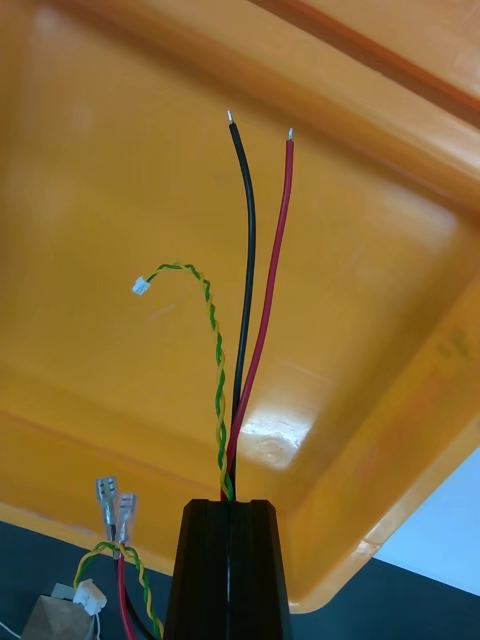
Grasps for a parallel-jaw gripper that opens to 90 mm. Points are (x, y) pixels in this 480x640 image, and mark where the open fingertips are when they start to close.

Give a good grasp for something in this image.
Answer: [[228, 180], [264, 169]]

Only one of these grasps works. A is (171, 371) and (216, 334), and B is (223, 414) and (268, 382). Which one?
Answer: B

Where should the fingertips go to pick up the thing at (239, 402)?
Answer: [[222, 416], [273, 387]]

